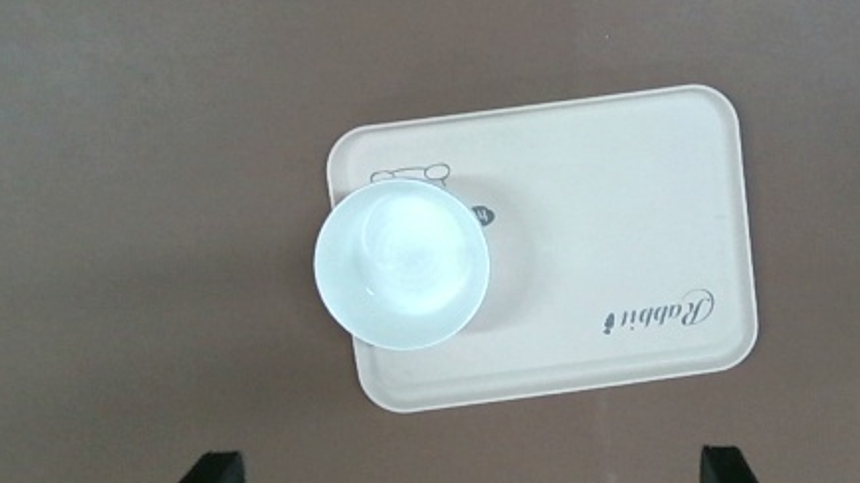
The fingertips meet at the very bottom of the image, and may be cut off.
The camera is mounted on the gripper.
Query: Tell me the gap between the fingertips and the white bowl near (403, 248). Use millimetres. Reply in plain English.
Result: Distance from the fingertips to the white bowl near (403, 248): 404 millimetres.
